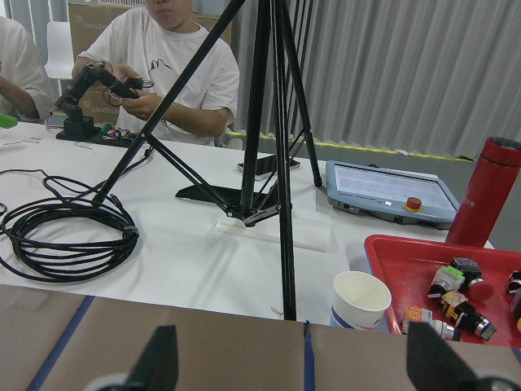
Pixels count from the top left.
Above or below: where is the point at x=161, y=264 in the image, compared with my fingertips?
above
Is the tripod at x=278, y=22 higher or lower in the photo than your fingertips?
higher
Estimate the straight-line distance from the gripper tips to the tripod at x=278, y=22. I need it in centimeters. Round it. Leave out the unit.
43
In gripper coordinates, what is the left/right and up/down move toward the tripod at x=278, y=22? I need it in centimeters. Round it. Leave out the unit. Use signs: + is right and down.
(1, -24)
